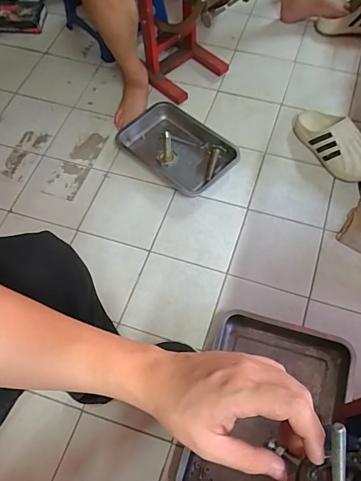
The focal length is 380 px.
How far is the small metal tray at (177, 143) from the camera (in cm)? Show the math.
Endpoints: (135, 119), (219, 179)
Actual size ≈ 28.7 cm
Size in pixels = √((219 − 135)² + (179 − 119)²) = 103 px
Distance = focal length × actual size / size in pixels = 380 × 28.7 / 103 = 105.9 cm
